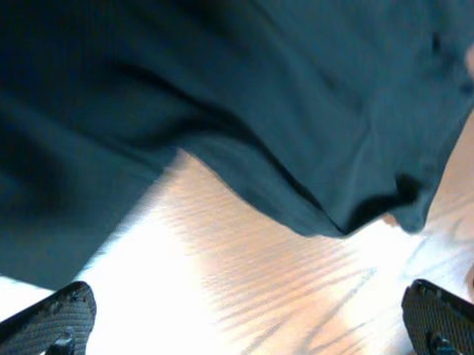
Forward gap along the tool axis between gripper tips and the dark cloth seen at (314, 94)? Answer: 0.135 metres.
Which horizontal and vertical shift centers the end effector on the dark cloth seen at (314, 94)? Answer: Right 0.040 metres, up 0.032 metres.
